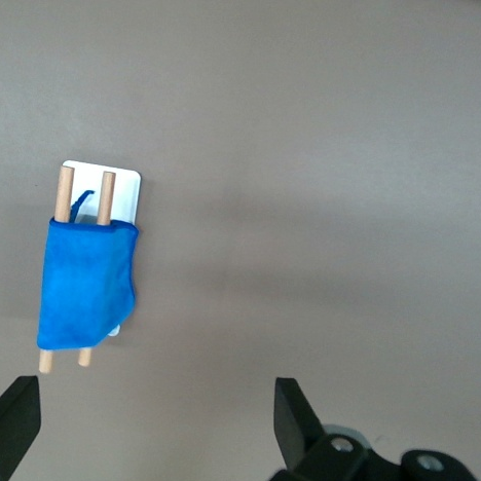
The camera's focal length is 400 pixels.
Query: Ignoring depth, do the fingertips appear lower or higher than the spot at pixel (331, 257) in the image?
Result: Lower.
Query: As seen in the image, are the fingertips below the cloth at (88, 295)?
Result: Yes.
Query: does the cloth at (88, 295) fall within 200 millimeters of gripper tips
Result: No.
